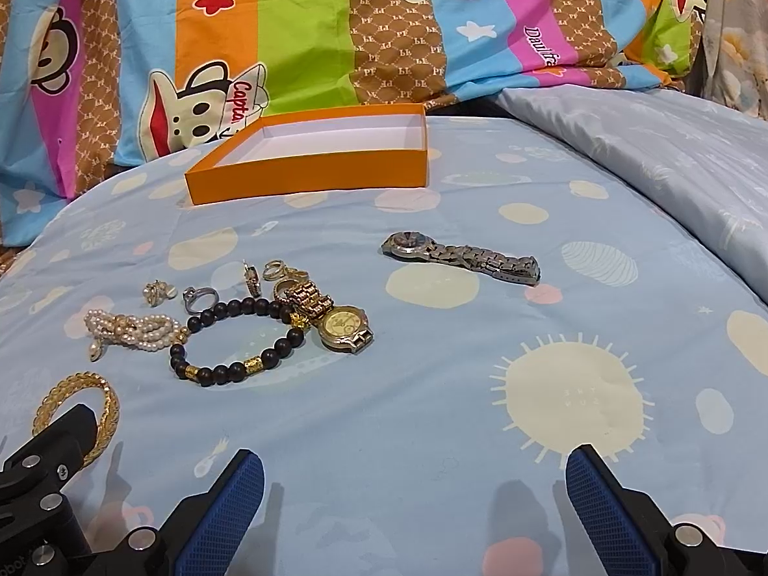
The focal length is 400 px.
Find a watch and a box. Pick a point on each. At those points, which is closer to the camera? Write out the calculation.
Watch: at (405, 244), depth ≈ 22.7 cm
Box: at (390, 135), depth ≈ 41.0 cm
Compare the depths: 22.7 < 41.0
Answer: watch
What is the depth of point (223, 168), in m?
0.280
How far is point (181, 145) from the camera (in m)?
0.472
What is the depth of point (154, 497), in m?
0.123
